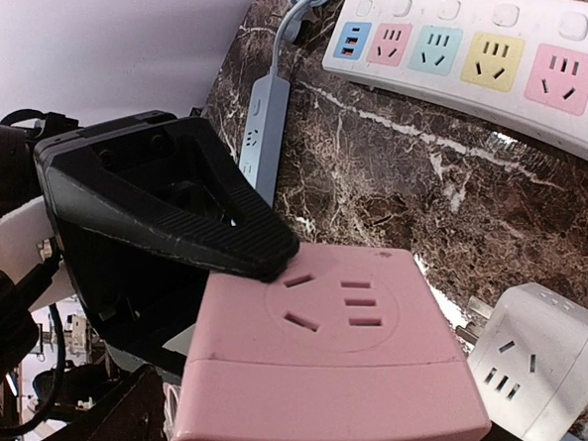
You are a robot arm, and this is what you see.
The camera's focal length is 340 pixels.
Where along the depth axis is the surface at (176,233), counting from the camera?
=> 8.0 centimeters
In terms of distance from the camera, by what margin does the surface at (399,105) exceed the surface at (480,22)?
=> 8.5 centimeters
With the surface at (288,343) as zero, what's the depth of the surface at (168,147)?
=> 5.2 centimeters
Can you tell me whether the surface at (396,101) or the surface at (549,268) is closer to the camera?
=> the surface at (549,268)
